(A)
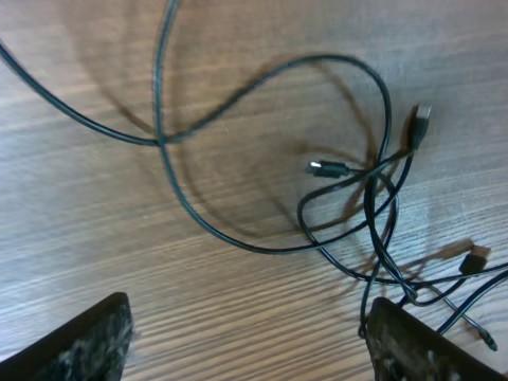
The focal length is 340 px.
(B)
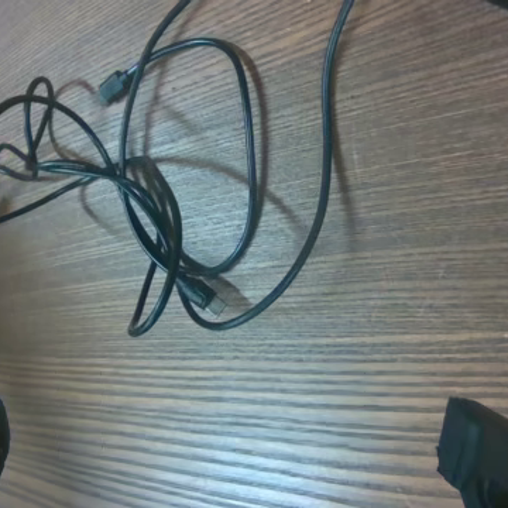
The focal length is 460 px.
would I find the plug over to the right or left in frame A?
right

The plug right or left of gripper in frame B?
left

